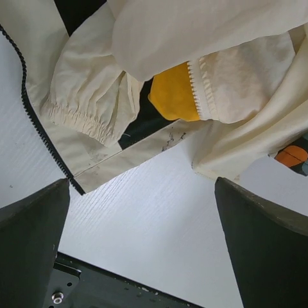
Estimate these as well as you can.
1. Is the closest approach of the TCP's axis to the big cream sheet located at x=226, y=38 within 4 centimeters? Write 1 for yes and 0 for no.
0
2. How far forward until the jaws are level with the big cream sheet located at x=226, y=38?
approx. 65 millimeters
